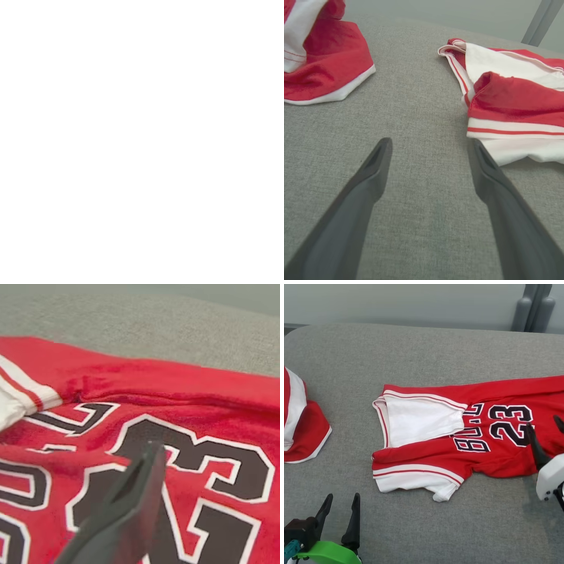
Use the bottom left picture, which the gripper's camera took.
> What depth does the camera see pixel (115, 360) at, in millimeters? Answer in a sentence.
Relative to the camera, pixel (115, 360) sits at a depth of 245 millimeters.
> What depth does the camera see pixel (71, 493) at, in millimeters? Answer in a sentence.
Relative to the camera, pixel (71, 493) sits at a depth of 182 millimeters.
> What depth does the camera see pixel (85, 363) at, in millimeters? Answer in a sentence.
Relative to the camera, pixel (85, 363) sits at a depth of 240 millimeters.
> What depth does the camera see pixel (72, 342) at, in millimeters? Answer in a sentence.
Relative to the camera, pixel (72, 342) sits at a depth of 293 millimeters.
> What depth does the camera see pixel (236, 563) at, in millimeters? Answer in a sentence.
Relative to the camera, pixel (236, 563) sits at a depth of 149 millimeters.
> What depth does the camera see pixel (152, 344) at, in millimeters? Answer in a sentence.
Relative to the camera, pixel (152, 344) sits at a depth of 286 millimeters.
